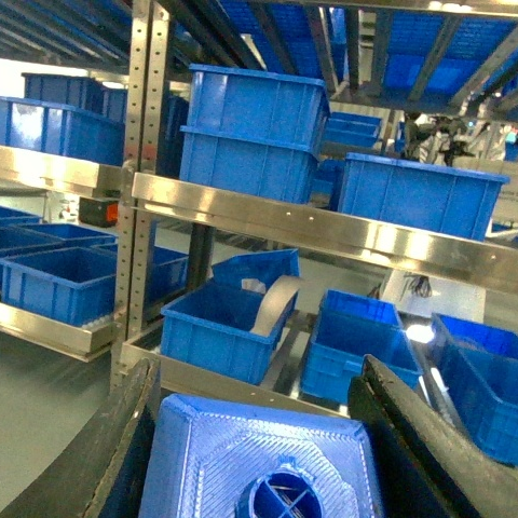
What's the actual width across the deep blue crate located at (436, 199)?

0.148 m

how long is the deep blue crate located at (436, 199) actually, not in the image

0.340 m

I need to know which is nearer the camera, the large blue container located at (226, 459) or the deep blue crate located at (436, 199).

The large blue container

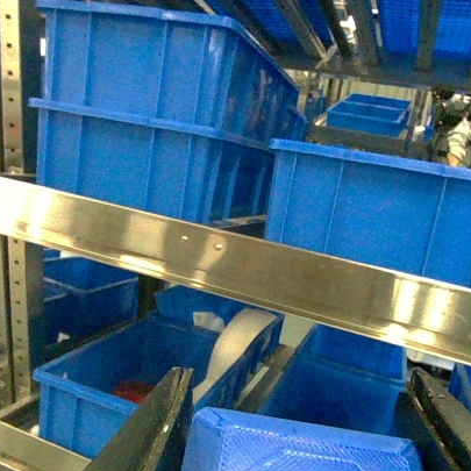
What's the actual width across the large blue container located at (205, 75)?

0.159 m

